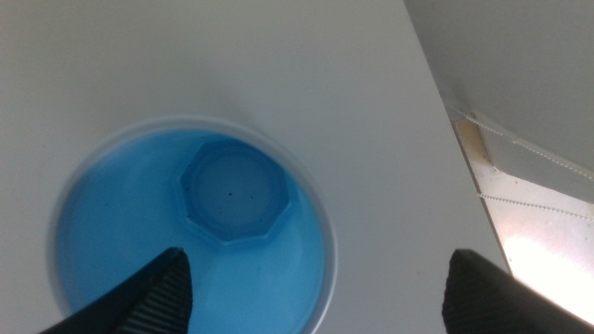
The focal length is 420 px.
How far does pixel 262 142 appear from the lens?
185 mm

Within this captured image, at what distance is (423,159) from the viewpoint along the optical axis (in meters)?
0.19

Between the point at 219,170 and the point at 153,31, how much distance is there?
65mm

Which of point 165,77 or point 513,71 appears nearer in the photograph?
point 165,77

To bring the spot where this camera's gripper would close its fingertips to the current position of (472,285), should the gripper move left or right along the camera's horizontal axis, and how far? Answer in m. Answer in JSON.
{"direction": "right", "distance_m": 0.036}

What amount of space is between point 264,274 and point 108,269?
0.07 m

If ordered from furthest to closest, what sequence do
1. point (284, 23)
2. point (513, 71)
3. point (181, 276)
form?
point (513, 71)
point (284, 23)
point (181, 276)

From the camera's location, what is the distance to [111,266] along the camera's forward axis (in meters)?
0.18

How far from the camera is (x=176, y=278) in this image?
4.12 inches

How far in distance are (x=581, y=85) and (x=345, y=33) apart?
23.5 centimetres

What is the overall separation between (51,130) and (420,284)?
180 millimetres

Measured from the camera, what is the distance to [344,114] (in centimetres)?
18.5

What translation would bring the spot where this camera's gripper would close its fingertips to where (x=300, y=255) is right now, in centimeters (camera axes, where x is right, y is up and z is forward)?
(-0.5, -0.9, 7.3)

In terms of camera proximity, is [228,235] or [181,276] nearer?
[181,276]

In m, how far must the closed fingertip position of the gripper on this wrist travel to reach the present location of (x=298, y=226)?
0.07

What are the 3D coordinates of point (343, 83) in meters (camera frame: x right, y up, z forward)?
(0.020, 0.036, 0.183)

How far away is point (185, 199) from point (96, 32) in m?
0.08

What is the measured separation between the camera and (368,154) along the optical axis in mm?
187

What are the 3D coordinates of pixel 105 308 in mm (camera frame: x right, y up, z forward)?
(-38, -28, 83)

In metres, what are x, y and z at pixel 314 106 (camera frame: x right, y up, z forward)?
(0.008, 0.026, 0.184)

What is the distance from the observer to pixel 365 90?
7.21 inches

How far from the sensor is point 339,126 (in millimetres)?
185

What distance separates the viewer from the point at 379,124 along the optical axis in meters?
0.18

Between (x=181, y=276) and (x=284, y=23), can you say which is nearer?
(x=181, y=276)

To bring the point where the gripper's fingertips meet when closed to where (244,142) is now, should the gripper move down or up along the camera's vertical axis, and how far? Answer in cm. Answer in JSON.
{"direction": "up", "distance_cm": 4.2}

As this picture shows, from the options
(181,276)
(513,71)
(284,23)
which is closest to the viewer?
(181,276)

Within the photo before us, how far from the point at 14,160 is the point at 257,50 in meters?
0.12
